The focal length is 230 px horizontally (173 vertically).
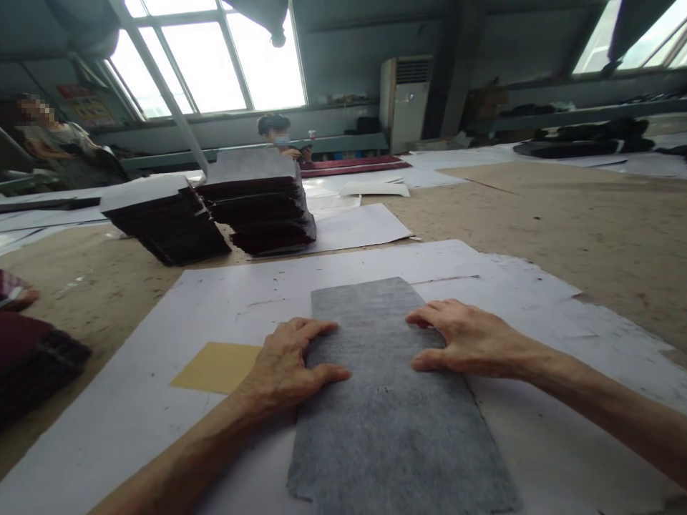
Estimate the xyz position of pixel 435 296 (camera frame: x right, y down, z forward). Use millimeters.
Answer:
(134, 77, 348)

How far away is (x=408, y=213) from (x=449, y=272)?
324mm

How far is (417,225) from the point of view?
1.917 feet

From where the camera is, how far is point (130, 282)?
439 millimetres

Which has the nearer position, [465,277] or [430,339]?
[430,339]

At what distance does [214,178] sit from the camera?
0.42 metres

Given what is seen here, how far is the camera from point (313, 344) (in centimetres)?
27.7

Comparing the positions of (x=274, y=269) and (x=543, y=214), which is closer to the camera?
(x=274, y=269)

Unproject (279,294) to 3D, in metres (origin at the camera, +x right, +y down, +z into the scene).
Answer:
(-0.111, 0.085, 0.386)

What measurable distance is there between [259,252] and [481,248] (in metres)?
0.46

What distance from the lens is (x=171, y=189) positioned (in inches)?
15.90

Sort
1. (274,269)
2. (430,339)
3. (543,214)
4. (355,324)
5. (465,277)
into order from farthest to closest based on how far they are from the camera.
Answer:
(543,214), (274,269), (465,277), (355,324), (430,339)

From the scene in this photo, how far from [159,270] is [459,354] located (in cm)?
58.3

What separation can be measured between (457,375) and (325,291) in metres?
0.22

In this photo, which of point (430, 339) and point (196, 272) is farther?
point (196, 272)

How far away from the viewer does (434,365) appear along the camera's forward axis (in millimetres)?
234

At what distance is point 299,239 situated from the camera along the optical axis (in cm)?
48.9

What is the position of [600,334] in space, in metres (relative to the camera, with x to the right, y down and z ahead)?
(0.290, 0.117, 0.280)

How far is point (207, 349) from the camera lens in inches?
11.47

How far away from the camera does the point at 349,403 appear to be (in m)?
0.22

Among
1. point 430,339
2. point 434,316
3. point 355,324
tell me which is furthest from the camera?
point 355,324

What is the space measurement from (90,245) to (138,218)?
39.7cm

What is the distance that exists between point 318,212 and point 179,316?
0.52 metres
